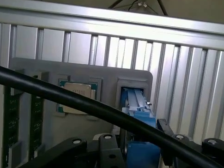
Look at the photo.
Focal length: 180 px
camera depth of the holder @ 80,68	26.0cm
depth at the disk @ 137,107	13.5cm
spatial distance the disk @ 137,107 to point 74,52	16.1cm
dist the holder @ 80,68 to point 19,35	10.1cm
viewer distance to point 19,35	26.8cm
